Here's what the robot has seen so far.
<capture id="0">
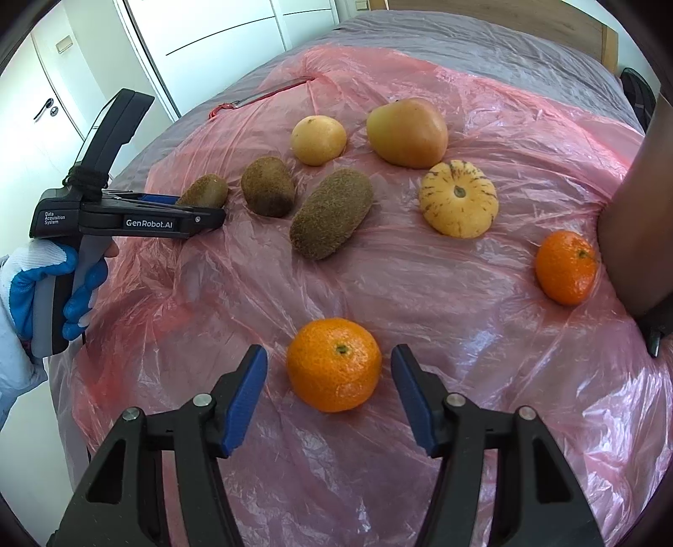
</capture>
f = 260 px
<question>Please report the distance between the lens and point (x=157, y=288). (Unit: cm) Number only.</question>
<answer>17.1</answer>
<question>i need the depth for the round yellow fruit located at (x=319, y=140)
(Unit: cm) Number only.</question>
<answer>20.2</answer>
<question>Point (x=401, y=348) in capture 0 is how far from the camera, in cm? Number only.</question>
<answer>10.6</answer>
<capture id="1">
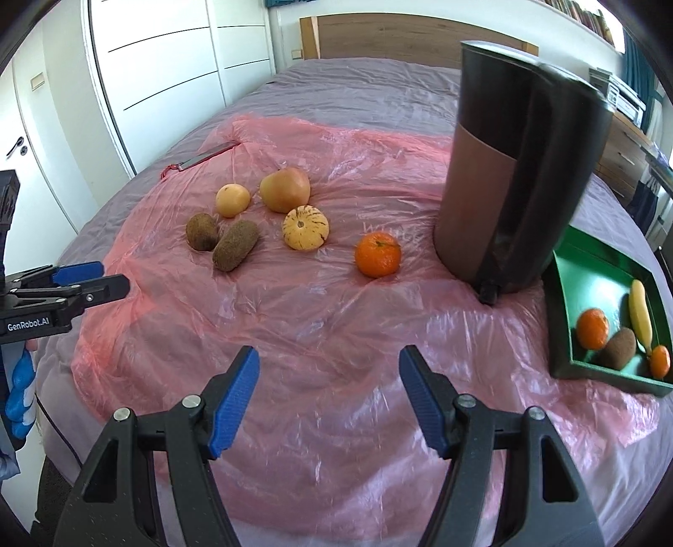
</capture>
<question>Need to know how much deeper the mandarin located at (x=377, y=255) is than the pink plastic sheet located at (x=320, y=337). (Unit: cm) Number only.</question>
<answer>3.4</answer>
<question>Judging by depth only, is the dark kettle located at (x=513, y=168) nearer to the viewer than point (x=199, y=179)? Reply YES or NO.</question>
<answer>YES</answer>
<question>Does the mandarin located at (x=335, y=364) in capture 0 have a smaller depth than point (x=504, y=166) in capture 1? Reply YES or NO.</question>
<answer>YES</answer>
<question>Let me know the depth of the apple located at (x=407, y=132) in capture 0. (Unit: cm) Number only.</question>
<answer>17.1</answer>
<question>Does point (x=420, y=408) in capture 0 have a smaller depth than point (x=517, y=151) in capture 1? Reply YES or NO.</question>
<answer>YES</answer>
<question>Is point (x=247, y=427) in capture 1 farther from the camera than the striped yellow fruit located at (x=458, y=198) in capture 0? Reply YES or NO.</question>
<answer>YES</answer>
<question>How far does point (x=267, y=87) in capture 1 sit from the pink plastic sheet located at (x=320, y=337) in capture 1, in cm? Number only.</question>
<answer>129.0</answer>
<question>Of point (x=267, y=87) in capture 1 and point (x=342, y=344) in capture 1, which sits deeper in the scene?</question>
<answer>point (x=267, y=87) in capture 1</answer>
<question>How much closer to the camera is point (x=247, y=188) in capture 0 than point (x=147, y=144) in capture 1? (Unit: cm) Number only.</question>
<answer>57.6</answer>
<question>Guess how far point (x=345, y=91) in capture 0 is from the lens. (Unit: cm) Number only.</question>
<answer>25.3</answer>
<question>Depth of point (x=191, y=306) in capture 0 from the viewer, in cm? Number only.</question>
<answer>15.4</answer>
